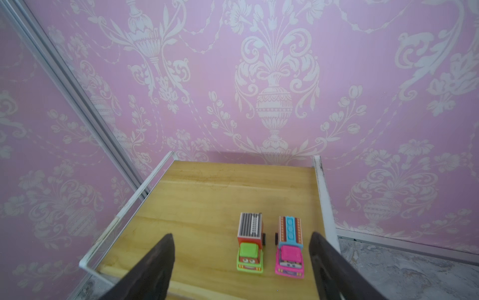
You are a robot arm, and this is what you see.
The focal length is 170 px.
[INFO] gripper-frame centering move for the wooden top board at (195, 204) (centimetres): left by 7.3 and down by 11.0
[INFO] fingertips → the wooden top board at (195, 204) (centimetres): 19.3
